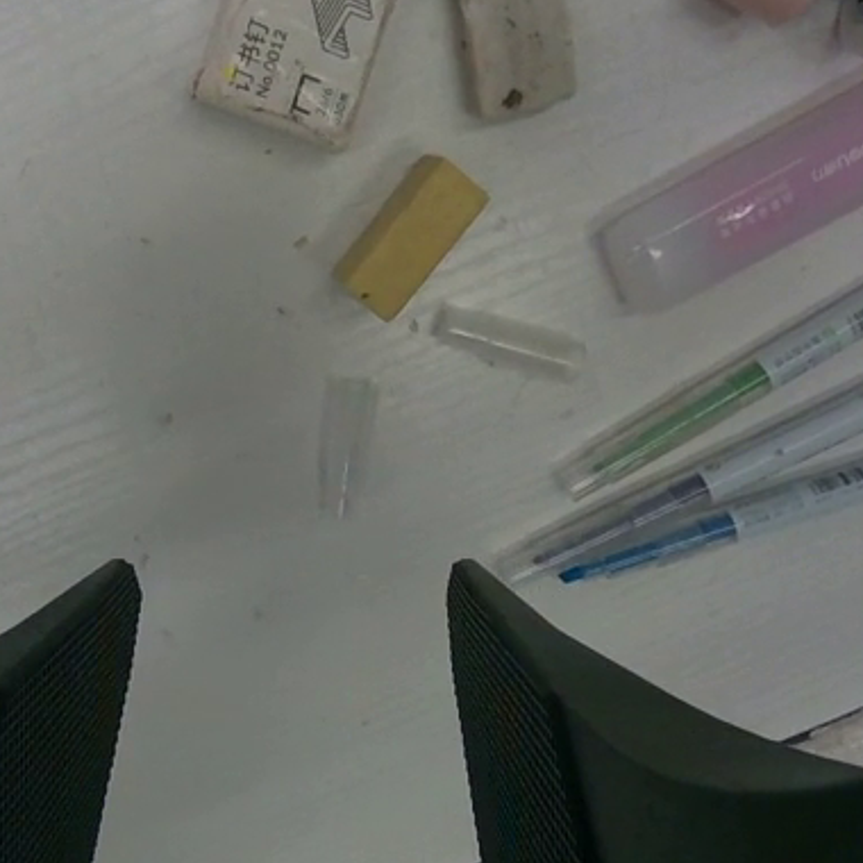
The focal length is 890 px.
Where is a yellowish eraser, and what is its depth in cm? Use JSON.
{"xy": [412, 237], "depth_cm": 17.4}
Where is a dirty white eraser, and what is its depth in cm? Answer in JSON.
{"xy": [509, 14], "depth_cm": 17.0}
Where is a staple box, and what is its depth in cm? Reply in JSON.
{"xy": [312, 26], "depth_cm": 16.4}
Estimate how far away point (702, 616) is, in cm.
23.8
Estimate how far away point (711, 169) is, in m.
0.19
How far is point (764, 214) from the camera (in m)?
0.19
